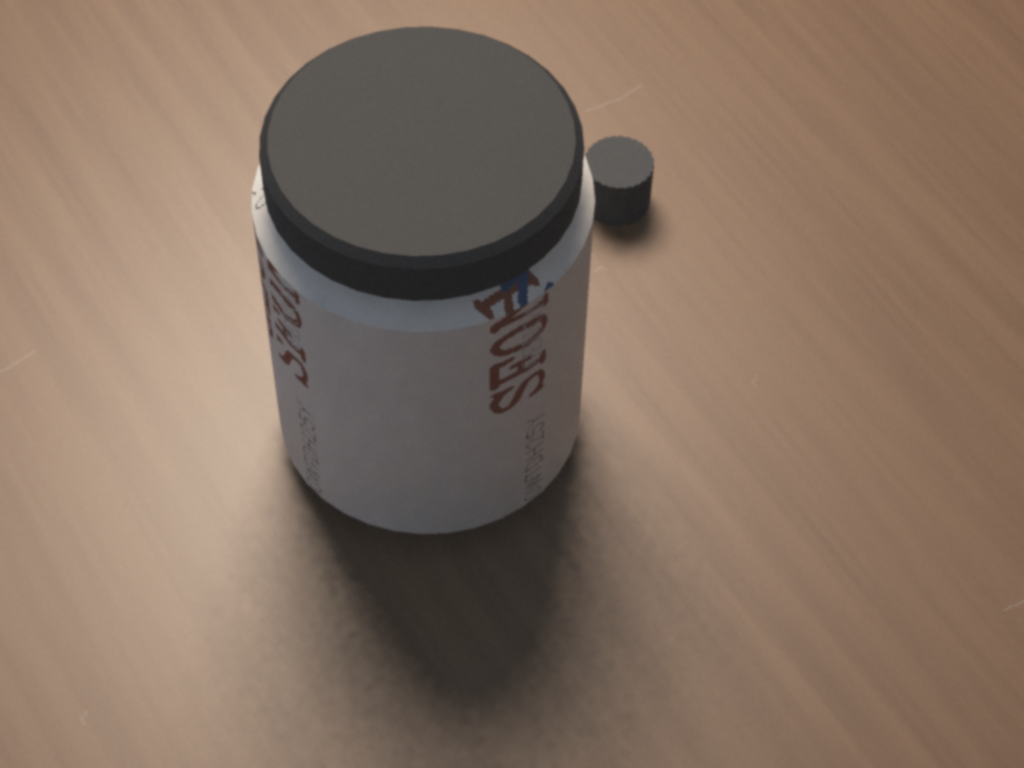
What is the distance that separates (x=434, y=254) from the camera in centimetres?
44.8

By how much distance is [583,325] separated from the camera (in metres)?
0.508

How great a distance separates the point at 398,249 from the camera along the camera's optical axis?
0.449 metres

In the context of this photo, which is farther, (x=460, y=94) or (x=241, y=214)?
(x=241, y=214)

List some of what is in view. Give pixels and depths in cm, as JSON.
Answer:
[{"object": "jar", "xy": [425, 275], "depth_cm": 45.0}]

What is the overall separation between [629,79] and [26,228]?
0.182 metres

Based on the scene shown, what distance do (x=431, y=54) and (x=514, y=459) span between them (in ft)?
0.331

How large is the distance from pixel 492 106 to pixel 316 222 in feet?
0.168

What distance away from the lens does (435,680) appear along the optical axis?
512mm

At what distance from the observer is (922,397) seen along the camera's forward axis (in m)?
0.564

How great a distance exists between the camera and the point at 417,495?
20.28 inches

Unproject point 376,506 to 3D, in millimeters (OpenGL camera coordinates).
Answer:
(-34, -30, -523)

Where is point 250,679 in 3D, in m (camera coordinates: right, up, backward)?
(-0.064, -0.072, -0.512)

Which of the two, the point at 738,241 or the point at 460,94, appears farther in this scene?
the point at 738,241

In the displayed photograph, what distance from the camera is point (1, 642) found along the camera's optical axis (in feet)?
1.695

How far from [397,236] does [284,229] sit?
1.10 inches

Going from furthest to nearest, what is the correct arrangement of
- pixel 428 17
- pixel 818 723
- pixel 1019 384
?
1. pixel 428 17
2. pixel 1019 384
3. pixel 818 723

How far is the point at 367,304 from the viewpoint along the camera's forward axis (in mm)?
461
